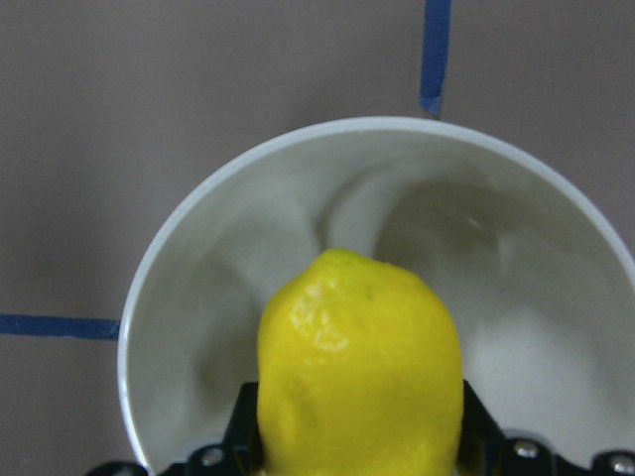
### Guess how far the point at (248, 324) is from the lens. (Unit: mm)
Roughly 189 millimeters

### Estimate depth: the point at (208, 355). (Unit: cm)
Roughly 17.3 centimeters

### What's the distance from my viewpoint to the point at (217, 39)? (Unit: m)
Roughly 0.188 meters

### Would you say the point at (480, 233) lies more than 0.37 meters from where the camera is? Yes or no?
No

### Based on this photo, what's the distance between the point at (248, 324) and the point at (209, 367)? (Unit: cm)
Roughly 2.4 centimeters

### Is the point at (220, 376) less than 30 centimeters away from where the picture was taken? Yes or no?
Yes

